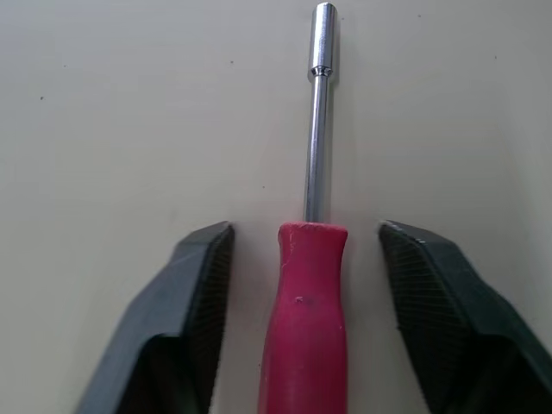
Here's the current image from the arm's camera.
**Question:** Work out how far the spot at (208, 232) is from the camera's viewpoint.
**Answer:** 9.5 centimeters

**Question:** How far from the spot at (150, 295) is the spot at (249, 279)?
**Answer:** 3.8 centimeters

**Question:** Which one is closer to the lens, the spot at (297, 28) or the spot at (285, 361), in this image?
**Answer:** the spot at (285, 361)

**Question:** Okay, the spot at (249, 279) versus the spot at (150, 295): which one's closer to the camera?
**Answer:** the spot at (150, 295)

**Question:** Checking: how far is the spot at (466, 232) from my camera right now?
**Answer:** 10.1 centimeters

